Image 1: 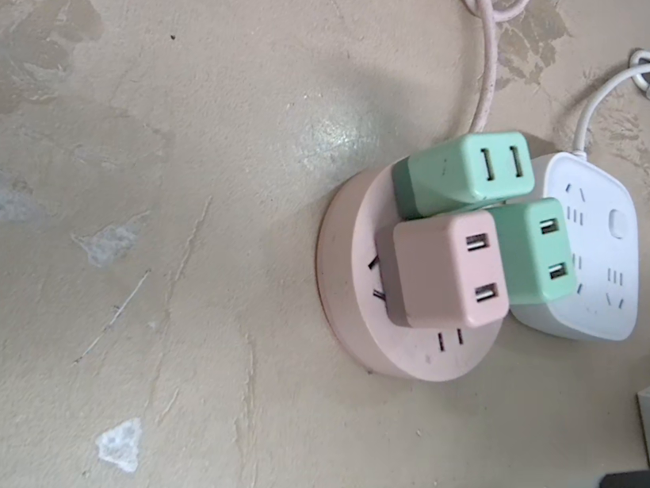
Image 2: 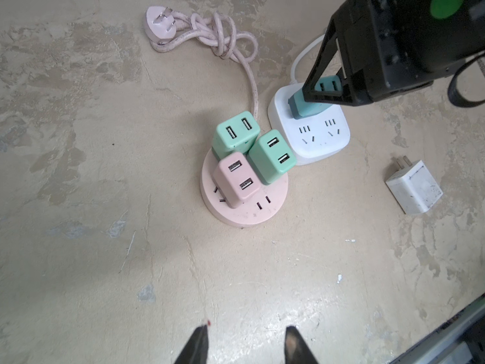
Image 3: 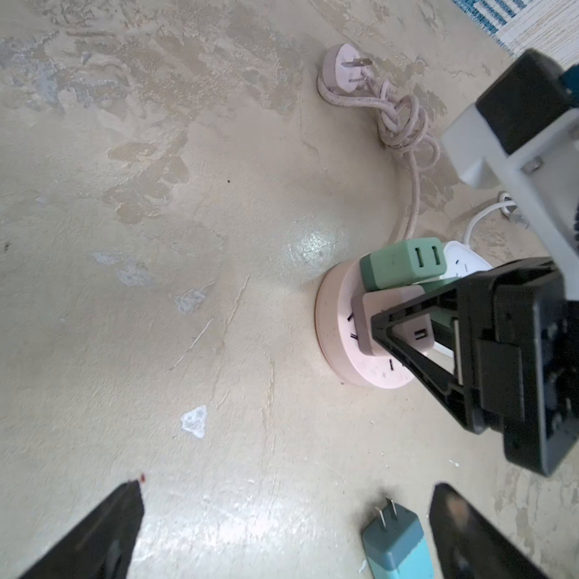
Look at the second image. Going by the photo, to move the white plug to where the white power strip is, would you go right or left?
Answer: left
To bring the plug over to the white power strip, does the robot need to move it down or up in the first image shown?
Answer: down
